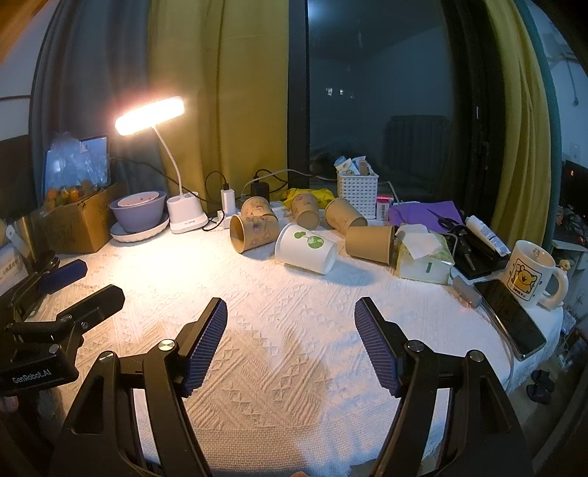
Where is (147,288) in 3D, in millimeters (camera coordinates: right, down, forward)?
(-236, 80, 315)

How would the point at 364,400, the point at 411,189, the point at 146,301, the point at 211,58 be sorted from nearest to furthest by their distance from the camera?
the point at 364,400 → the point at 146,301 → the point at 211,58 → the point at 411,189

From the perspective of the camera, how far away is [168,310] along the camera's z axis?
0.905 ft

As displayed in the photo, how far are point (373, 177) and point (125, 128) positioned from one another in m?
0.578

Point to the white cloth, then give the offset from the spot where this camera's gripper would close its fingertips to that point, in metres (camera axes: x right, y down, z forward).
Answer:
(294, 293), offset (0.004, 0.039, 0.190)

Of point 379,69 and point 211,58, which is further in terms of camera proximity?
point 379,69

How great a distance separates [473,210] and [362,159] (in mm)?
702

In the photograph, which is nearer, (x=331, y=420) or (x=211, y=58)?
(x=331, y=420)

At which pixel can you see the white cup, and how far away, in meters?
(306, 248), 0.338 meters

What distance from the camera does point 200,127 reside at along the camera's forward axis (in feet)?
1.598

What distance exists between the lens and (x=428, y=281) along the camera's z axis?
1.012 ft

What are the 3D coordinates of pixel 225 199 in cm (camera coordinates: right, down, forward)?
(-16.0, -10.2, 53.6)

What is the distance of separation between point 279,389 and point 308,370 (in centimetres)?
3.6

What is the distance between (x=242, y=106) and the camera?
483 mm

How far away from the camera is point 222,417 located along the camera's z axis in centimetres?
15.1

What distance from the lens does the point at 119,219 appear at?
44.3cm

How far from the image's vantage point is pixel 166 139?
466 millimetres

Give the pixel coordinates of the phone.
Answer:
(511,317)

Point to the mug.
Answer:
(529, 274)

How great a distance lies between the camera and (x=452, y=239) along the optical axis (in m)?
0.368

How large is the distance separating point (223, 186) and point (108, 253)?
1.113ft
